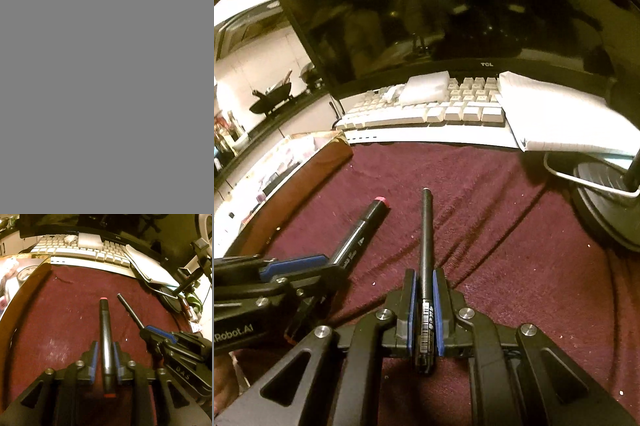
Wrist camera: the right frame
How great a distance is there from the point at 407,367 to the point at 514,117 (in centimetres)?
22.0

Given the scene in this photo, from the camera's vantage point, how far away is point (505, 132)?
20.5 centimetres

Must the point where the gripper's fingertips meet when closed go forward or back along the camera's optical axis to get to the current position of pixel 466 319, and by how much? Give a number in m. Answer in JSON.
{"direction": "back", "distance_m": 0.055}

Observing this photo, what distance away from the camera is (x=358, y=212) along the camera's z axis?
186 millimetres

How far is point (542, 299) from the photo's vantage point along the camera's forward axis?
0.100 meters

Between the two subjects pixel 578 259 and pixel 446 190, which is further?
pixel 446 190

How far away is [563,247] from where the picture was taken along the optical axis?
4.60 inches

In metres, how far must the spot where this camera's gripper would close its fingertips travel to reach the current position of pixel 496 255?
0.049

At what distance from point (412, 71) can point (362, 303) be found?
35.2cm

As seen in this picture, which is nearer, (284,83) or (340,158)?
(340,158)

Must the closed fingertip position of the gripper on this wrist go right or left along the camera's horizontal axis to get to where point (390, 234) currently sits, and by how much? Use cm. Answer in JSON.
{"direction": "left", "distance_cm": 2.8}

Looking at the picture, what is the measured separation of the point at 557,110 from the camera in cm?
15.8

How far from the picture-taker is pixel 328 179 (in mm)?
244

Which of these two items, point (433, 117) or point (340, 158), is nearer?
point (433, 117)

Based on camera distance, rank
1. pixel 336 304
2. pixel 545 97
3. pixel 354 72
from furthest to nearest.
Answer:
pixel 354 72 > pixel 545 97 > pixel 336 304

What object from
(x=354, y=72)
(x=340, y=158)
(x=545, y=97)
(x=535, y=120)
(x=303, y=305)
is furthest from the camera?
(x=354, y=72)

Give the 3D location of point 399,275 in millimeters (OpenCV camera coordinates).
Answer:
(-19, 43, 134)

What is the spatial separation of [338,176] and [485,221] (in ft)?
0.628

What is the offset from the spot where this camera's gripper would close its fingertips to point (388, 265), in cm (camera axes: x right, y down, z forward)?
(-2.7, -0.4, 1.3)

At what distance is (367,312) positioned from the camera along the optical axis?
0.119 m

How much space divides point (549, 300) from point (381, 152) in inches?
9.50

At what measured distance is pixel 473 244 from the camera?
0.137 meters

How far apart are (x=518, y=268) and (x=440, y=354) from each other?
0.078 m

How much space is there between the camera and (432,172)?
19.8 cm

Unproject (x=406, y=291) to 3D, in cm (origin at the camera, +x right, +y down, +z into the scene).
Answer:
(-1.0, 3.8, 9.4)

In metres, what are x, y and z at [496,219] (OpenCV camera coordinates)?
(0.053, 0.005, 0.145)

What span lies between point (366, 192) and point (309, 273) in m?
0.112
